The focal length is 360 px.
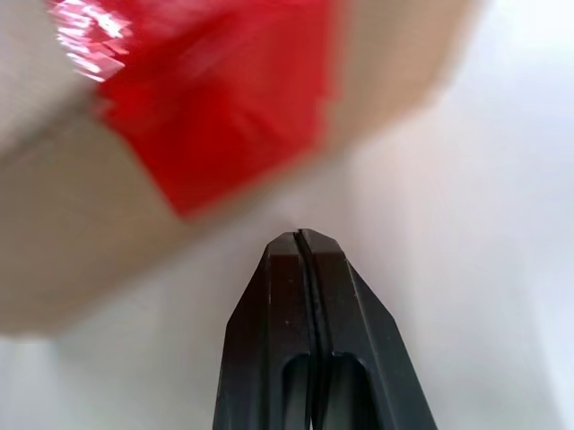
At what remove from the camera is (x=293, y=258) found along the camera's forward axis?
0.241 feet

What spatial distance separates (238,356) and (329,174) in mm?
61

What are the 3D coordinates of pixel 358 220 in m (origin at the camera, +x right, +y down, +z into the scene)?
(0.023, 0.002, 0.103)

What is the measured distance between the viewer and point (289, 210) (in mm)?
101

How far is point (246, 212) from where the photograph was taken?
0.099m

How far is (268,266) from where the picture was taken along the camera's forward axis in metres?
0.072

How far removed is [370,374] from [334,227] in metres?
0.053

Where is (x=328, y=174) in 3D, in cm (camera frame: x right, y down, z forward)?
(1.4, -1.2, 10.3)

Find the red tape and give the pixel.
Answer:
[215, 107]

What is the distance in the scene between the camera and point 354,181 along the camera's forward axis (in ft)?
0.352

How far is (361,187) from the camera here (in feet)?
0.351

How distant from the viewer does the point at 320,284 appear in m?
0.068

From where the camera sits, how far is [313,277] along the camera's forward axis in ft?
0.229
